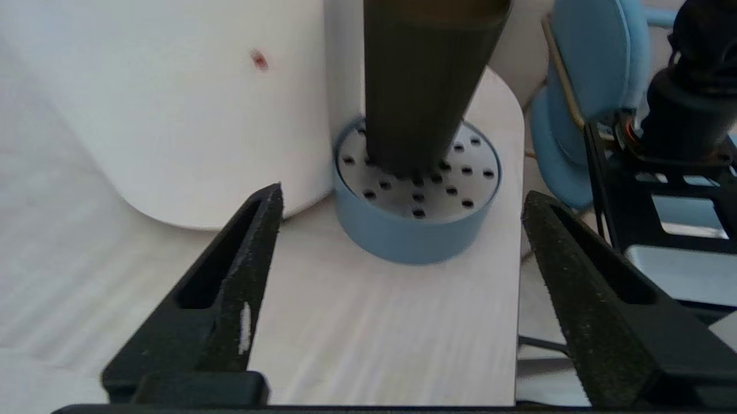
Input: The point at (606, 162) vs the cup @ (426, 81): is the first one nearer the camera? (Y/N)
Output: N.
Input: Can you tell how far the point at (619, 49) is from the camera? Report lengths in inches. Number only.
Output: 23.5
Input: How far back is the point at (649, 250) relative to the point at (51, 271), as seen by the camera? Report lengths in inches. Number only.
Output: 2.4
